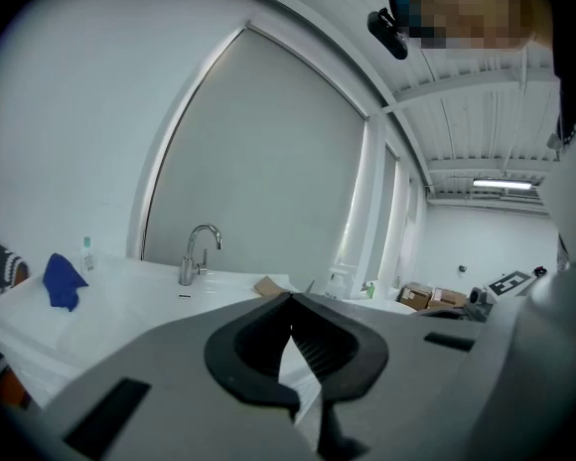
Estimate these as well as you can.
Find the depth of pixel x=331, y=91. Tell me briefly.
Pixel x=331, y=91 lies at roughly 1101 mm from the camera.

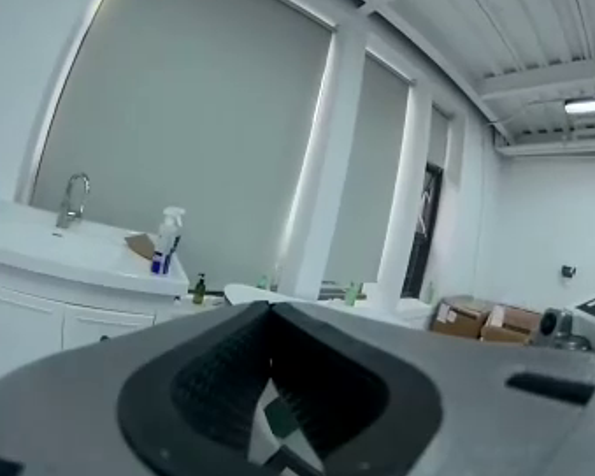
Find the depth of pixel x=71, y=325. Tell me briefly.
Pixel x=71, y=325 lies at roughly 688 mm from the camera.

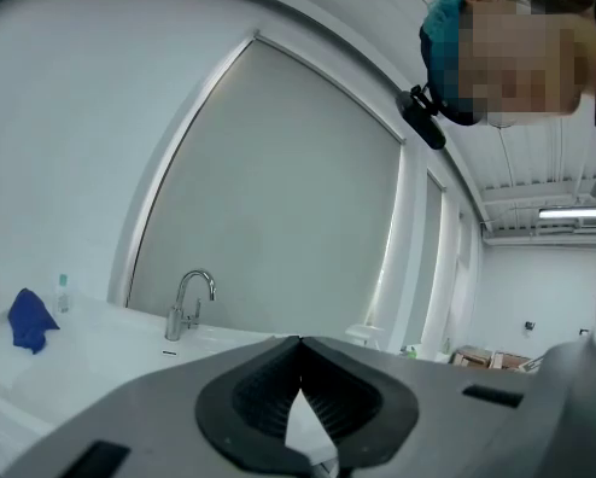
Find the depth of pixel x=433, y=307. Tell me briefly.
Pixel x=433, y=307 lies at roughly 1764 mm from the camera.

